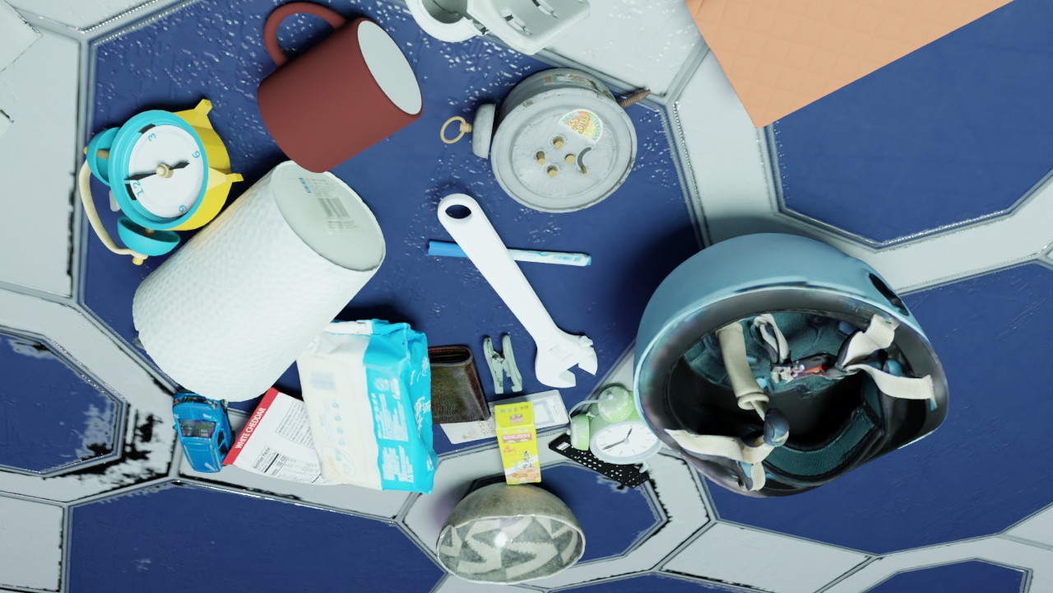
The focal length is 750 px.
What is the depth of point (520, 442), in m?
0.81
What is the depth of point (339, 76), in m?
0.47
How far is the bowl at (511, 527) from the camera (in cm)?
91.3
